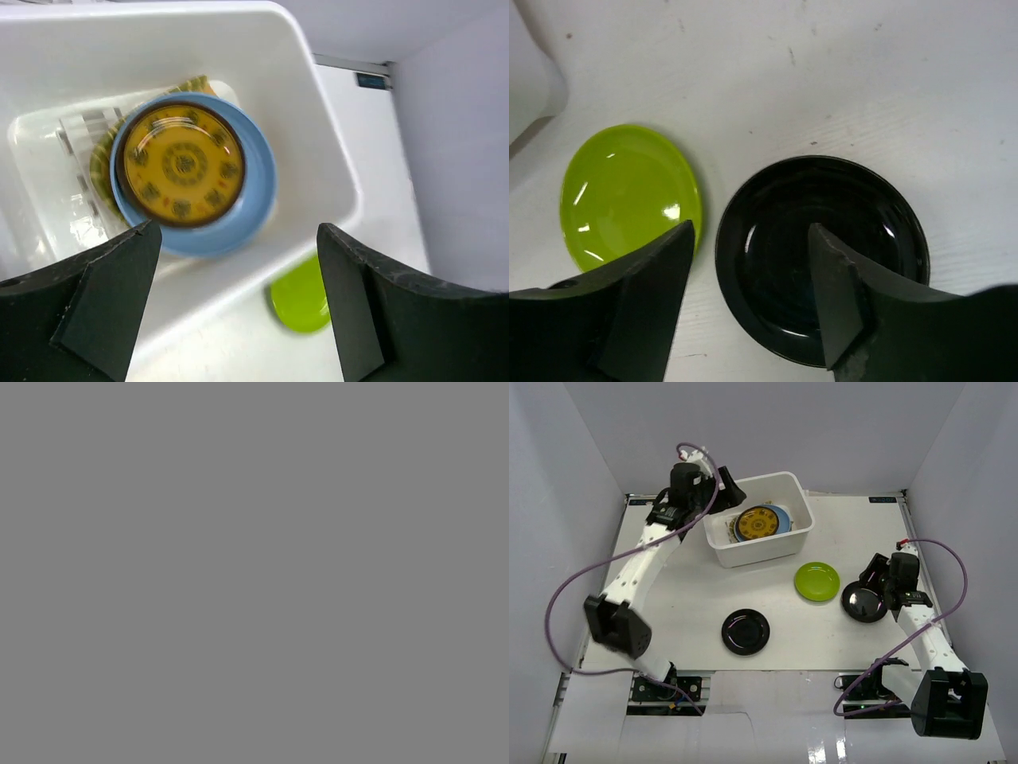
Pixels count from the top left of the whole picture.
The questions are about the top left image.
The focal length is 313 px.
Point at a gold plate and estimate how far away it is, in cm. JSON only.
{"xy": [183, 165], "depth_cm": 37.0}
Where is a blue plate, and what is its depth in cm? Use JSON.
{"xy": [256, 195], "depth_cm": 40.5}
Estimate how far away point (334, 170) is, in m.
0.393
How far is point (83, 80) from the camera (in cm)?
33.3
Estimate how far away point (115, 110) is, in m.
0.388
